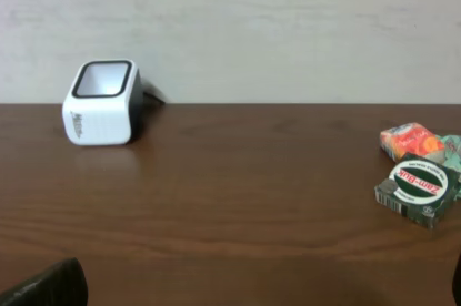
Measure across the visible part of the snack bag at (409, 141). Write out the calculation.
Actual span ≈ 7.2 cm
Endpoints: (380, 141), (441, 143)
Span in the image = sqrt((441 - 380)^2 + (143 - 141)^2) = 61 px
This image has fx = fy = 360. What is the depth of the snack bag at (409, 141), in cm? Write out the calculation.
Distance from the camera = focal length * actual span / span in the image = 360 * 7.2 / 61 = 42.5 cm
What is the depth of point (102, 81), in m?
0.512
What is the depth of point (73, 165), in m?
0.458
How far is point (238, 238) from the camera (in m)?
0.343
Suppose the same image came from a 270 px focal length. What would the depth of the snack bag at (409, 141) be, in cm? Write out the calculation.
Distance from the camera = focal length * actual span / span in the image = 270 * 7.2 / 61 = 31.9 cm
